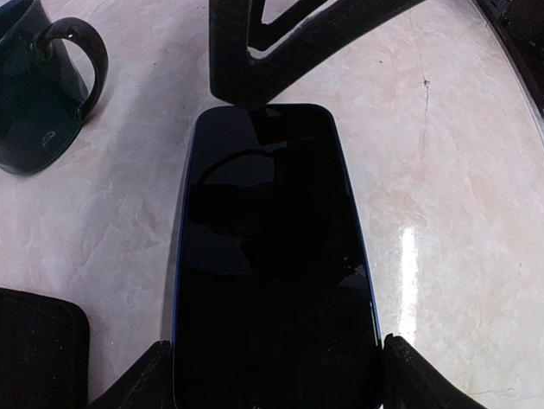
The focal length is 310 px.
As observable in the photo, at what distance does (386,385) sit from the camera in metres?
0.09

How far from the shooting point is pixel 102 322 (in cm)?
11.8

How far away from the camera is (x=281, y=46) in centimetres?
7.0

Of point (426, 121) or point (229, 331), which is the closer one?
point (229, 331)

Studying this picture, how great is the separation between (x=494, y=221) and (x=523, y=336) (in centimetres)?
6.3

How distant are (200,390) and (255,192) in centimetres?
7.8

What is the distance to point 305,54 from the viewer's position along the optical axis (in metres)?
0.07

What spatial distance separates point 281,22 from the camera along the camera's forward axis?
14.5 centimetres

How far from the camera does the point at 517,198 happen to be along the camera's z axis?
0.14 meters

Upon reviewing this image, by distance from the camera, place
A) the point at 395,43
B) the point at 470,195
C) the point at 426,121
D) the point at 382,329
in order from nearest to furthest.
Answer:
the point at 382,329, the point at 470,195, the point at 426,121, the point at 395,43

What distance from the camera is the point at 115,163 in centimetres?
15.3

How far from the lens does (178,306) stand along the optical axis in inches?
3.92

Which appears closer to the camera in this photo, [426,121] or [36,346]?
[36,346]

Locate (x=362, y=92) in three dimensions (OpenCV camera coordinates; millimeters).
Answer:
(54, -66, 169)

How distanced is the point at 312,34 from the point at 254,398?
10.5 cm

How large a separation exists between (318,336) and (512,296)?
10.7cm

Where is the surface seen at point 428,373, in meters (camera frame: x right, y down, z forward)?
(0.042, 0.045, 0.066)

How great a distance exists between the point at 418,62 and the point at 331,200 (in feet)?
0.46

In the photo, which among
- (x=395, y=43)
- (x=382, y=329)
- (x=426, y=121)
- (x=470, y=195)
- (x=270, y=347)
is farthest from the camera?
(x=395, y=43)

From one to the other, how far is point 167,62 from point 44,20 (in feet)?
0.30

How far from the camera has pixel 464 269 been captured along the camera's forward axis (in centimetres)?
12.3

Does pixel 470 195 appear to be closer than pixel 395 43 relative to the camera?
Yes

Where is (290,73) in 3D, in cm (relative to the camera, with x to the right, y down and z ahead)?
(0.5, -3.4, 7.3)
